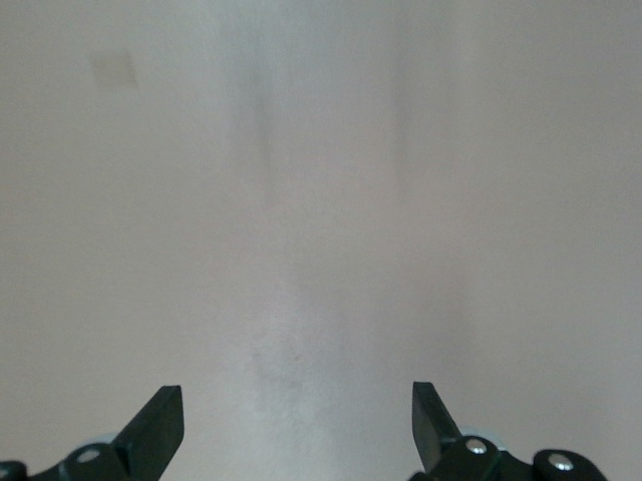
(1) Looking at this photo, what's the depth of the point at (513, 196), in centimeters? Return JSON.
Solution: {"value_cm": 29}
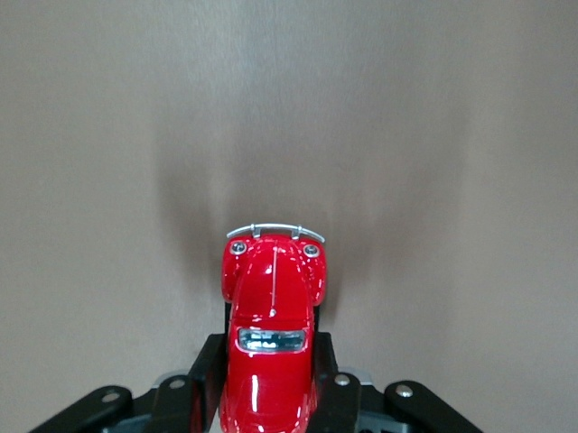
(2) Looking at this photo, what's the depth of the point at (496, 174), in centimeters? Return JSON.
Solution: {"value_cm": 16}
